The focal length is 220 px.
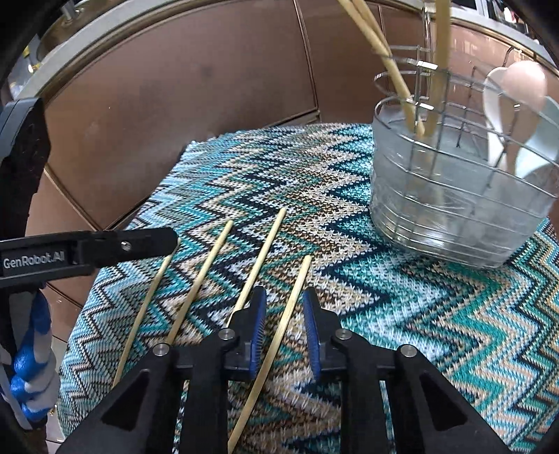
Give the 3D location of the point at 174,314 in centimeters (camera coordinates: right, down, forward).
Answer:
(-9.3, 6.5, 15.8)

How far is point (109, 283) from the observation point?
0.198 m

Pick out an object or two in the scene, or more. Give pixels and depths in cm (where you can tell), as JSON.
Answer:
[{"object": "blue zigzag knitted mat", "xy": [402, 307], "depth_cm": 12.4}, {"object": "wire utensil basket", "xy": [451, 206]}]

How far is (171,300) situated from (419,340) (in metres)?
0.196

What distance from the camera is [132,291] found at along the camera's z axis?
183 mm

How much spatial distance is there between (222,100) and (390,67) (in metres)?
0.344

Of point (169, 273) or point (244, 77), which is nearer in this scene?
point (169, 273)

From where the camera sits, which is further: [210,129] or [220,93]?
[210,129]

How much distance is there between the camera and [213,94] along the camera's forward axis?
1.013 ft

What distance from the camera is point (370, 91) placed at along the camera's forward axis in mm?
473

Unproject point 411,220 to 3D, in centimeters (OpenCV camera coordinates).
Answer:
(8.2, -1.1, 12.2)

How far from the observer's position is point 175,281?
17.8cm

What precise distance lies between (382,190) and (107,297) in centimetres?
29.9

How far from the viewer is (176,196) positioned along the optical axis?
0.261 meters

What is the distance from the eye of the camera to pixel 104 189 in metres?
0.295

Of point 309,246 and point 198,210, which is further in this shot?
point 198,210

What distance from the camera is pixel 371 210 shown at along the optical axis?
164mm

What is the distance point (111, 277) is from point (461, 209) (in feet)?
1.122
